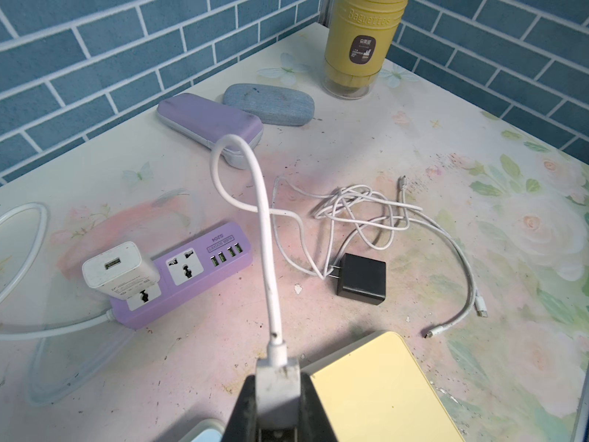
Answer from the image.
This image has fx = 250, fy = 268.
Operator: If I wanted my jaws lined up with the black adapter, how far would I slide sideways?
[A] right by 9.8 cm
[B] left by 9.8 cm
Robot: A
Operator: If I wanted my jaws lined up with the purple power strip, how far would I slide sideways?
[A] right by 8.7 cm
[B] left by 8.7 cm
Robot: B
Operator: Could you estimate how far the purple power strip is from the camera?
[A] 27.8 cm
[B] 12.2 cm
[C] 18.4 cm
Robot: A
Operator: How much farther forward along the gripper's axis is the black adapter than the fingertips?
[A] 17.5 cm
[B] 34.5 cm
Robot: A
